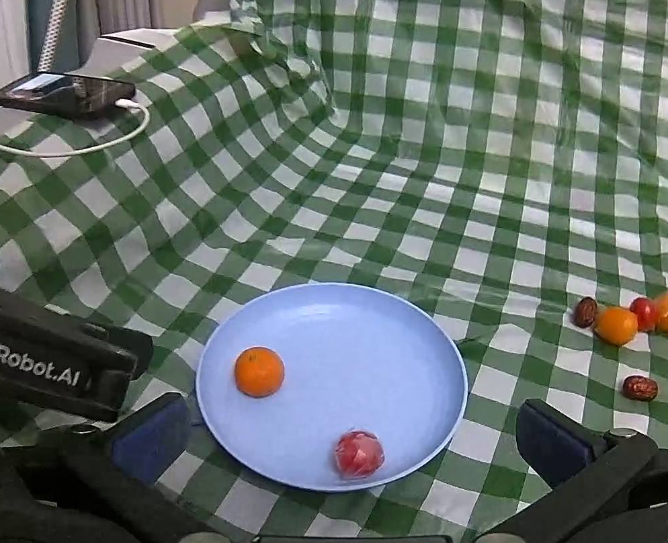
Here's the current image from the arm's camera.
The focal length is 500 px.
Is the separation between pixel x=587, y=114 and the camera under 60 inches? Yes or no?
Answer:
Yes.
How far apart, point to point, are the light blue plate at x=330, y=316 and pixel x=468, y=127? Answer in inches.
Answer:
14.8
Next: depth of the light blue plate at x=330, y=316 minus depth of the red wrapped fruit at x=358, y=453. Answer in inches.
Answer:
5.0
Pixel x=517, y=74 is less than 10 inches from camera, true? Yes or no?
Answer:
No.
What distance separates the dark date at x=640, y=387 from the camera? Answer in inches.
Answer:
14.2
